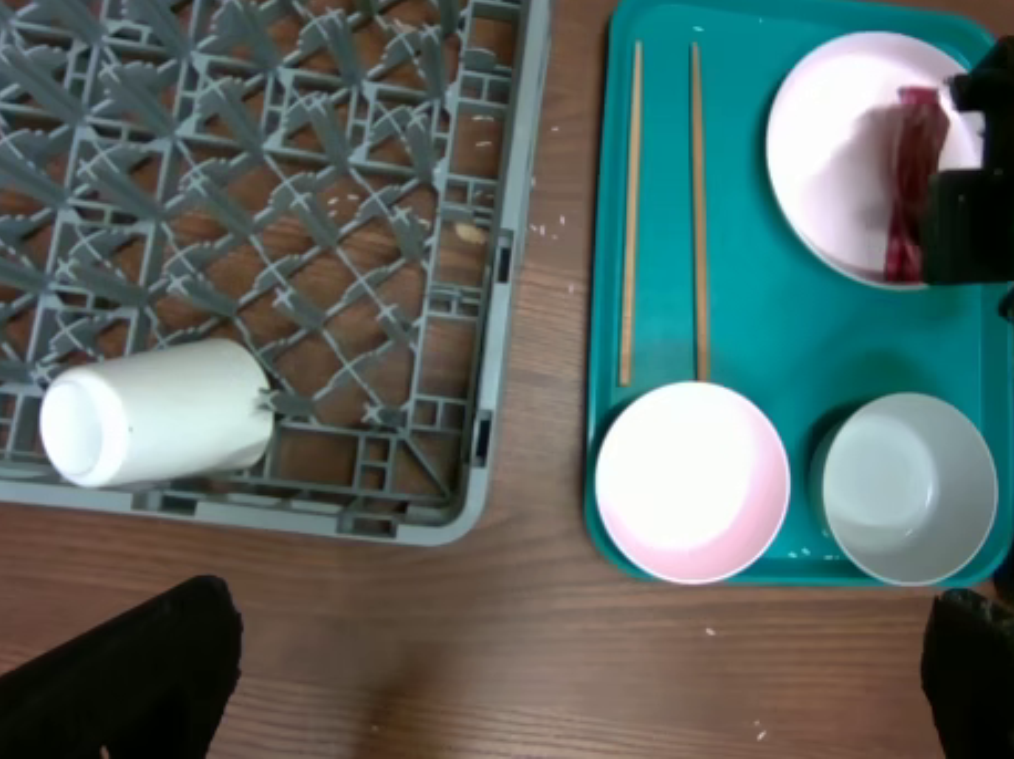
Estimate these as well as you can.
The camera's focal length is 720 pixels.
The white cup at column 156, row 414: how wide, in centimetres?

Probably around 6.4 centimetres.

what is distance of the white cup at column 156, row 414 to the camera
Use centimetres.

The camera is 33.9 centimetres from the white cup at column 156, row 414.

